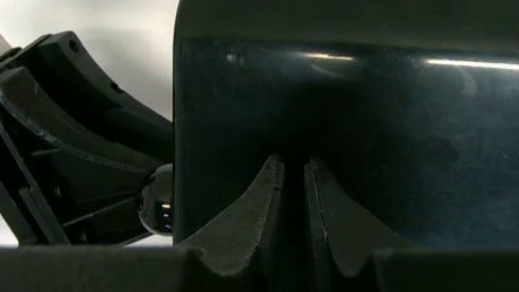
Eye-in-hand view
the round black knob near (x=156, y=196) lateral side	left
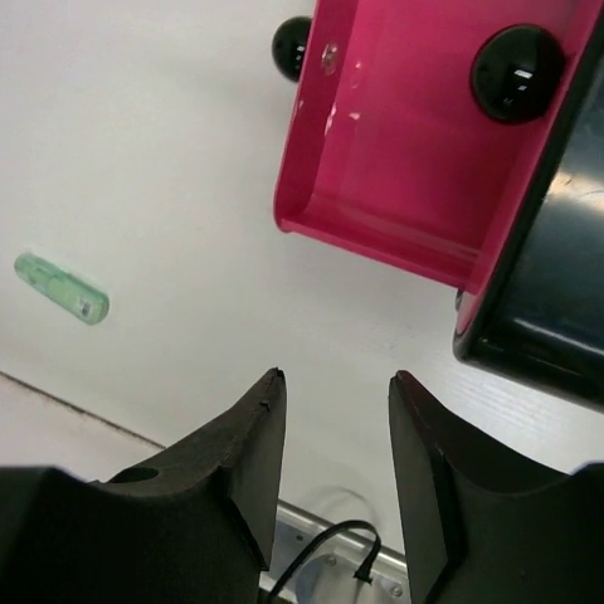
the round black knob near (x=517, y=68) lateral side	right
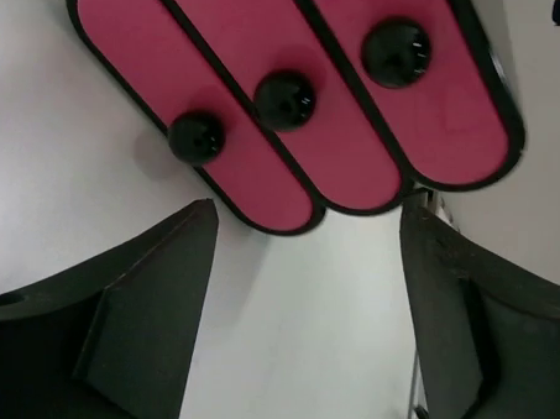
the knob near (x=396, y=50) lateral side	right
